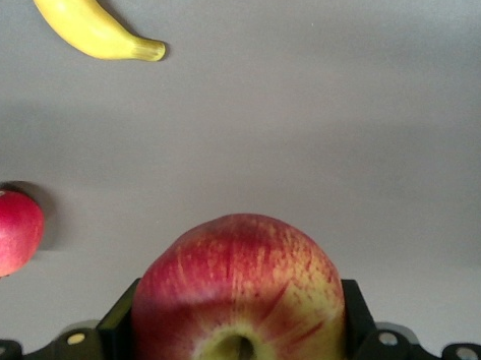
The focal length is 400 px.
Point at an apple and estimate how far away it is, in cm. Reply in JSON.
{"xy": [238, 311], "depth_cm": 11.6}
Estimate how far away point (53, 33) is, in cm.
33.1
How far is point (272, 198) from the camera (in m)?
0.395
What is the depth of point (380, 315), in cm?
45.4
